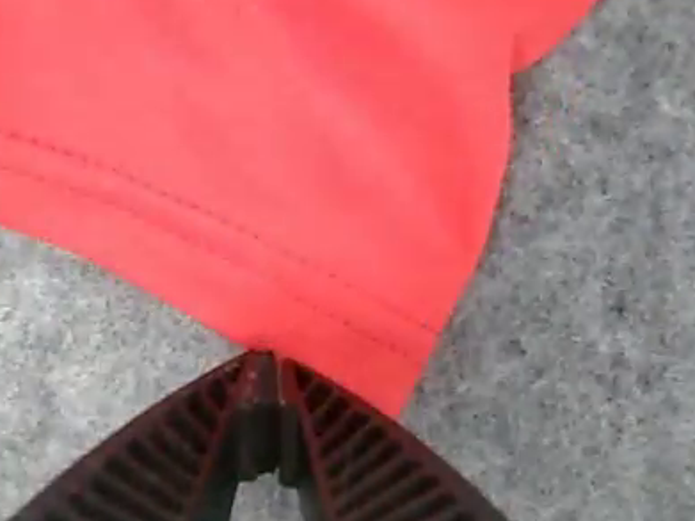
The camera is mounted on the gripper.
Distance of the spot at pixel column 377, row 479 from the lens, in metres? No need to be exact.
0.10 m
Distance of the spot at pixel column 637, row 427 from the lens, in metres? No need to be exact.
0.14 m
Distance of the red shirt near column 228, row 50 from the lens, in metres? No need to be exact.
0.14 m
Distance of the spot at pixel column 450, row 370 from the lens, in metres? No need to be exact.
0.14 m
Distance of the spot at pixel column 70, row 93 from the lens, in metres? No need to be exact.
0.13 m
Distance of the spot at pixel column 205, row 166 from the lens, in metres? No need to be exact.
0.13 m
